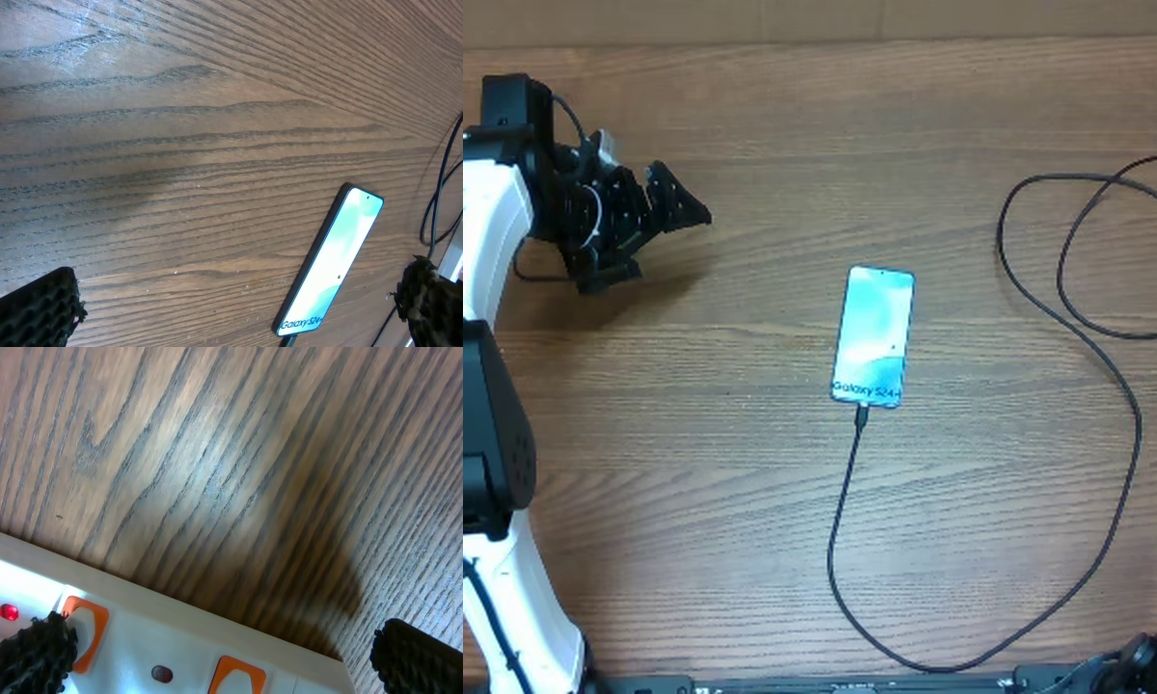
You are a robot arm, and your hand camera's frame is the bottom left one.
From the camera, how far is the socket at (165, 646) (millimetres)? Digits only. 99
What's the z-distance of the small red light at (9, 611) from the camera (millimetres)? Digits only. 102
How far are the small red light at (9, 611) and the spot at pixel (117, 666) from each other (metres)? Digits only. 0.040
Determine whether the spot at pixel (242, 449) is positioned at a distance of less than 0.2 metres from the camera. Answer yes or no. Yes
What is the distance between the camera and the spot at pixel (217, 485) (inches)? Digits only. 4.3
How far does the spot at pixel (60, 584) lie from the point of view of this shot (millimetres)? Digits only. 104
